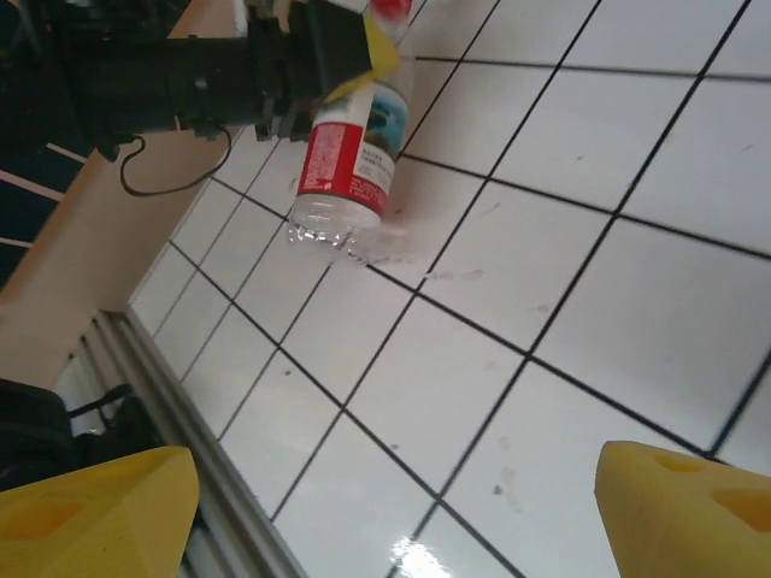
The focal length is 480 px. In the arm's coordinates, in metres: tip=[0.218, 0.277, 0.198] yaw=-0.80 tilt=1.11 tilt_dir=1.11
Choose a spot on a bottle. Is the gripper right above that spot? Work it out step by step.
Bottle: pixel (357, 135)
Spot straight below the gripper: (616, 529)
Offset right in the picture ≈ -0.085 m
Offset up in the picture ≈ 0.238 m
Picture right, in the arm's axes = (cos(yaw), sin(yaw)) = (cos(-0.80), sin(-0.80)) = (0.697, -0.717)
Picture up, in the arm's axes = (-sin(yaw), cos(yaw)) = (0.717, 0.697)
Move = offset right × picture right + offset up × picture up = -0.085 × (0.697, -0.717) + 0.238 × (0.717, 0.697) = (0.111, 0.227) m
Target = tip + move = (0.218, 0.277) + (0.111, 0.227) = (0.329, 0.504) m
Distance to move = √(0.111² + 0.227²) = 0.253 m
Lined up (within 0.02 m)? 0.253 ≥ 0.02, so no
